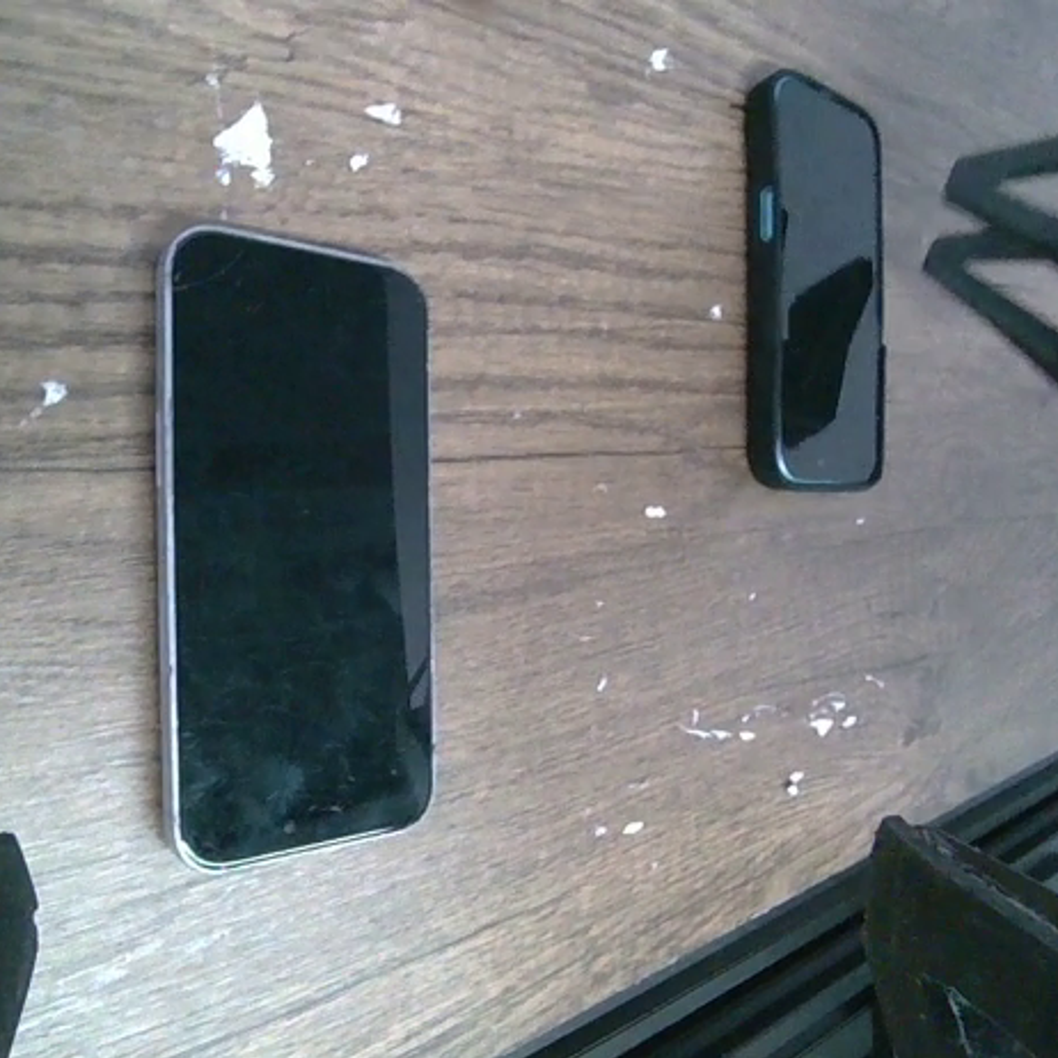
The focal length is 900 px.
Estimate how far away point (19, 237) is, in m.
0.186
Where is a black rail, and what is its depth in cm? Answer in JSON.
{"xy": [985, 802], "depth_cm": 44.7}
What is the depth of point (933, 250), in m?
0.356
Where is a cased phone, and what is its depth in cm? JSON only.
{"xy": [816, 280], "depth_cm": 33.2}
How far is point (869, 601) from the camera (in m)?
0.379
